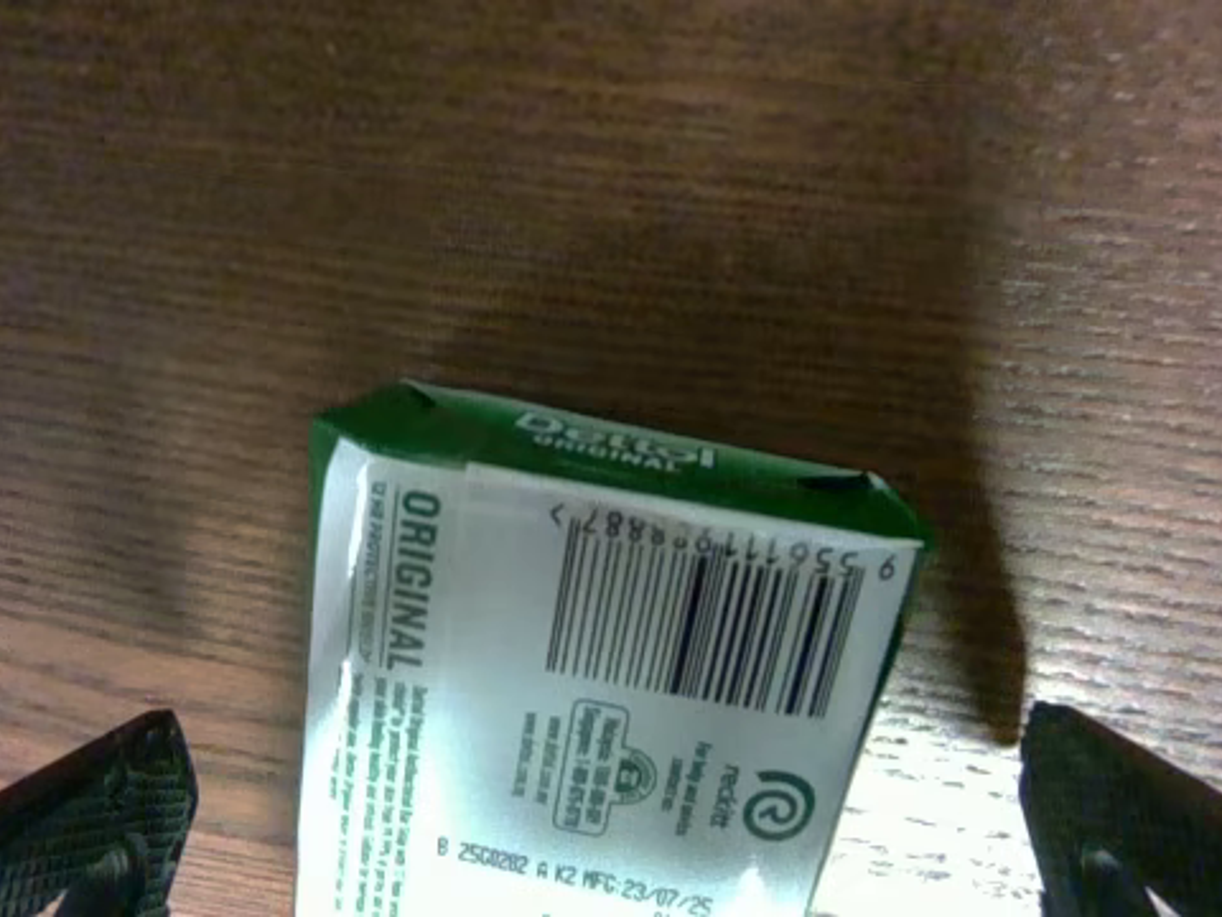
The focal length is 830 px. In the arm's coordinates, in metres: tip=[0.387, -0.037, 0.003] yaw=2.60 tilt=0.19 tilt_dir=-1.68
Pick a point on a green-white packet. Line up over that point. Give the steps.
Green-white packet: at (607, 599)
Where the gripper would land: (584, 759)
Error right in the image: about 0.003 m
Error up in the image: about 0.028 m
Image right, in the arm's axes = (cos(yaw), sin(yaw)) = (cos(2.60), sin(2.60)) = (-0.857, 0.516)
Image up, in the arm's axes = (-sin(yaw), cos(yaw)) = (-0.516, -0.857)
Move = error right * image right + error up * image up = 0.003 * (-0.857, 0.516) + 0.028 * (-0.516, -0.857) = (-0.017, -0.022) m
Goal = tip + move = (0.387, -0.037) + (-0.017, -0.022) = (0.370, -0.059) m
Length of the move = sqrt((-0.017)^2 + (-0.022)^2) = 0.028 m
Lined up already (within 0.02 m)? 0.028 >= 0.02, so no
